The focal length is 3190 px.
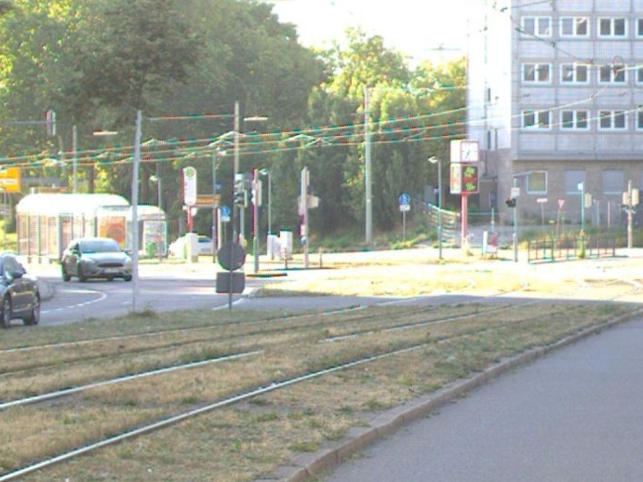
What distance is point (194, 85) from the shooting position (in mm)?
58031

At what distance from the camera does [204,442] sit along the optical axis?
21.1m

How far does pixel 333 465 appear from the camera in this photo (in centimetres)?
1982

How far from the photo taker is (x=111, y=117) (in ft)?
189

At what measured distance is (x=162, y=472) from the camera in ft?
60.4

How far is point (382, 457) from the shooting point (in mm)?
21990

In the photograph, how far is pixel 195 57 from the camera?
187 ft

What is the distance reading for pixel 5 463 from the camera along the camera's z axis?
18519mm
